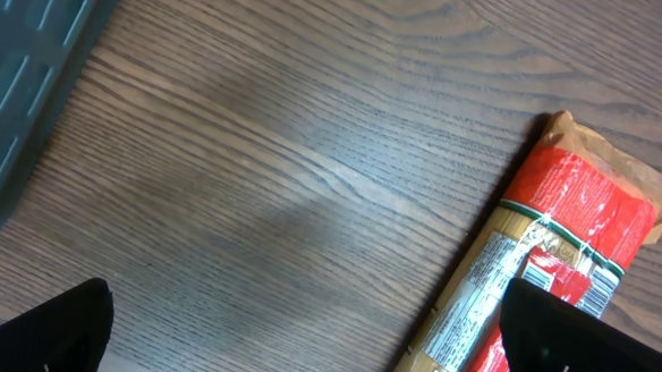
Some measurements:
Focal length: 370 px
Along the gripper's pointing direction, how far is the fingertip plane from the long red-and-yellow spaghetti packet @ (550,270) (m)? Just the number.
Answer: 0.083
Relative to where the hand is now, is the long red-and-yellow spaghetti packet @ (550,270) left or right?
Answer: right
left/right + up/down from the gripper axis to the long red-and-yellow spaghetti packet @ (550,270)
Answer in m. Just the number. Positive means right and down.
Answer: 0.136, 0.064
